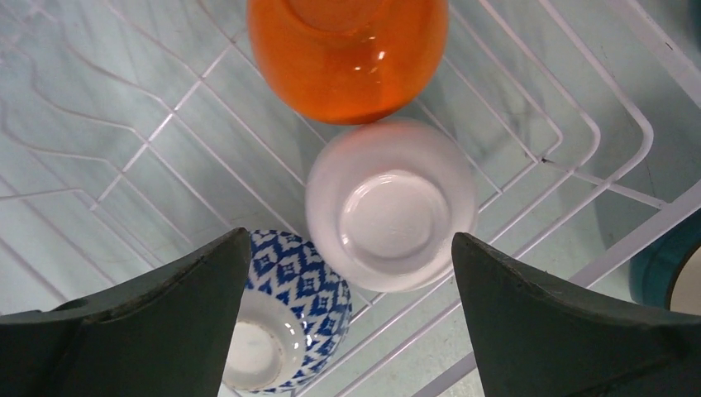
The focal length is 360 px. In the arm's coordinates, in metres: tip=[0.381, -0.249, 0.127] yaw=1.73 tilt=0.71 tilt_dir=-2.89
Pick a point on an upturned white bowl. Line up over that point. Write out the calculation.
Upturned white bowl: at (388, 203)
Going straight down, the gripper lands at: (355, 220)
Offset right in the picture: about 0.017 m
Offset up in the picture: about 0.009 m
Picture right, in the arm's axes = (cos(yaw), sin(yaw)) = (cos(1.73), sin(1.73)) = (-0.159, 0.987)
Picture up, in the arm's axes = (-sin(yaw), cos(yaw)) = (-0.987, -0.159)
Move = offset right * picture right + offset up * picture up = 0.017 * (-0.159, 0.987) + 0.009 * (-0.987, -0.159) = (-0.012, 0.015) m
Goal = tip + move = (0.381, -0.249) + (-0.012, 0.015) = (0.369, -0.234) m
Length of the move = sqrt((-0.012)^2 + 0.015^2) = 0.019 m
Lined up already (within 0.02 m)? 0.019 < 0.02, so yes
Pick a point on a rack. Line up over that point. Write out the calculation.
Rack: at (612, 259)
Going straight down, the gripper lands at: (355, 220)
Offset right in the picture: about 0.107 m
Offset up in the picture: about -0.006 m
Picture right, in the arm's axes = (cos(yaw), sin(yaw)) = (cos(1.73), sin(1.73)) = (-0.159, 0.987)
Picture up, in the arm's axes = (-sin(yaw), cos(yaw)) = (-0.987, -0.159)
Move = offset right * picture right + offset up * picture up = 0.107 * (-0.159, 0.987) + (-0.006) * (-0.987, -0.159) = (-0.011, 0.107) m
Goal = tip + move = (0.381, -0.249) + (-0.011, 0.107) = (0.370, -0.142) m
Length of the move = sqrt((-0.011)^2 + 0.107^2) = 0.108 m
Lined up already (within 0.02 m)? 0.108 >= 0.02, so no
